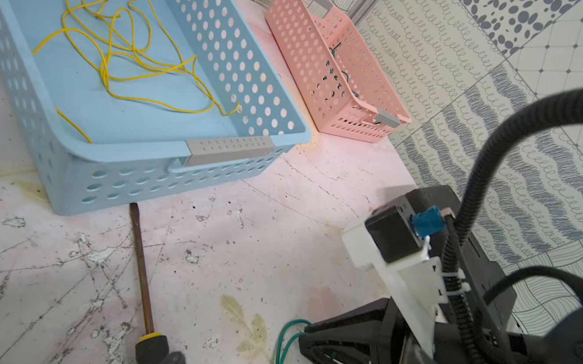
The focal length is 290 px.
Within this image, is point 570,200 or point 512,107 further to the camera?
point 512,107

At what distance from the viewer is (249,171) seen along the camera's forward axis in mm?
311

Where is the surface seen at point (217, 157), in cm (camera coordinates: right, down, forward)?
(-5.1, -1.5, 20.7)

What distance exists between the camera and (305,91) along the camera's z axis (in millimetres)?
513

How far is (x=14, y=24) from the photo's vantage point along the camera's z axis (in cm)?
15.6

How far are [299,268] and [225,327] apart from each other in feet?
0.340

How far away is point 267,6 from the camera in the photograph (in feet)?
2.203

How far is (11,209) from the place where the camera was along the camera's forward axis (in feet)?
0.601

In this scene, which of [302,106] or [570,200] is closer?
[302,106]

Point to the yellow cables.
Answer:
(119,45)

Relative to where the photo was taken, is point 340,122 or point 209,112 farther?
point 340,122

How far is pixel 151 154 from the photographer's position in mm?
168

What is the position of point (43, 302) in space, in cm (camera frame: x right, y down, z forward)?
(-14.4, 6.6, 16.9)

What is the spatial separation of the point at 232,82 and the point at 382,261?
10.25 inches

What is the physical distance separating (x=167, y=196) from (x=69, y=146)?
4.68 inches

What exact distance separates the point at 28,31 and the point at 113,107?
0.268 ft

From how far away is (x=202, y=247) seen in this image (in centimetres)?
25.1

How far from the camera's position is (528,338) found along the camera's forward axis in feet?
0.519
